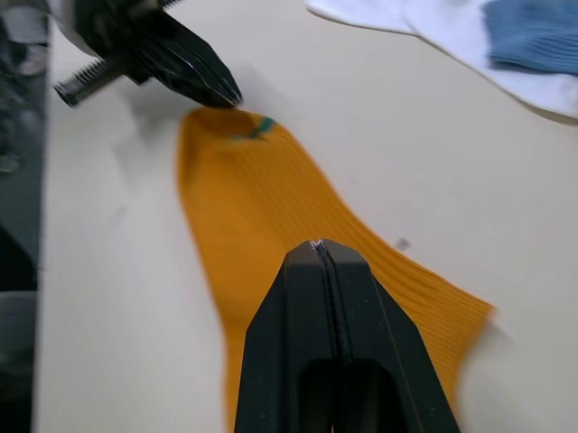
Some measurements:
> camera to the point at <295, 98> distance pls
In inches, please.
Around 9.2 inches.
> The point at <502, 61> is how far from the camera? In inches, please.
Around 8.9 inches.
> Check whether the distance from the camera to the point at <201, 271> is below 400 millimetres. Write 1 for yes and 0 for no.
1
